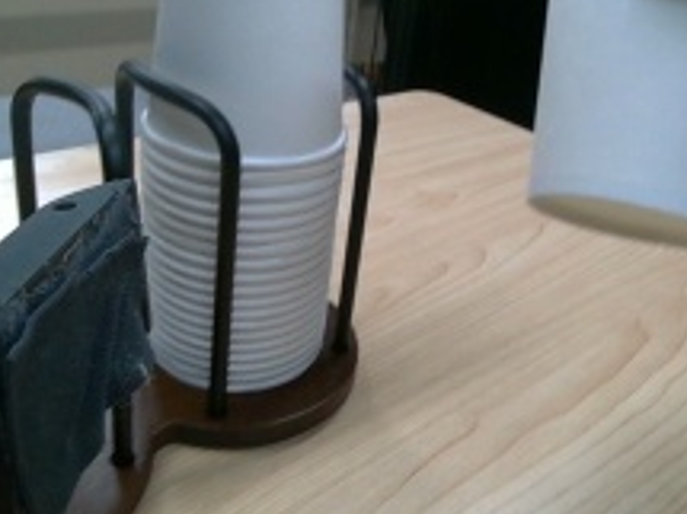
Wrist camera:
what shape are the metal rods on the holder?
they're bent into upside-down u shapes with rounded corners.

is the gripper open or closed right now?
can't tell for sure

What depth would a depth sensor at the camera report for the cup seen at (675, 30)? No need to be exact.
0.15m

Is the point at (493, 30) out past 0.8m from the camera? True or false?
true

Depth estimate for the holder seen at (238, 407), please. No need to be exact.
0.27m

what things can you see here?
there's a stack of white paper cups in a dark wire holder, another white object at the upper right, part of a dark gripper on the left, and a light wood table.

